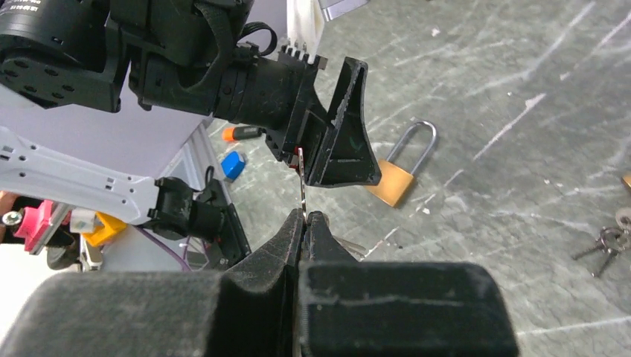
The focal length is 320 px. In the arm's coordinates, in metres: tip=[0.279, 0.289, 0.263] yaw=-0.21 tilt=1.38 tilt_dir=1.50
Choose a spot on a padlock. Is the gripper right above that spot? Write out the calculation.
Padlock: at (397, 178)
Where the gripper would land: (461, 283)
Gap right in the image ≈ -0.047 m
Gap up in the image ≈ 0.125 m
Image right, in the arm's axes = (cos(yaw), sin(yaw)) = (cos(-0.21), sin(-0.21)) = (0.978, -0.208)
Image up, in the arm's axes = (-sin(yaw), cos(yaw)) = (0.208, 0.978)
Move = gap right × image right + gap up × image up = -0.047 × (0.978, -0.208) + 0.125 × (0.208, 0.978) = (-0.020, 0.132) m
New position = tip + move = (0.279, 0.289) + (-0.020, 0.132) = (0.259, 0.421) m
Distance to move = √((-0.020)² + 0.132²) = 0.134 m
Lined up (within 0.02 m)? 0.134 ≥ 0.02, so no
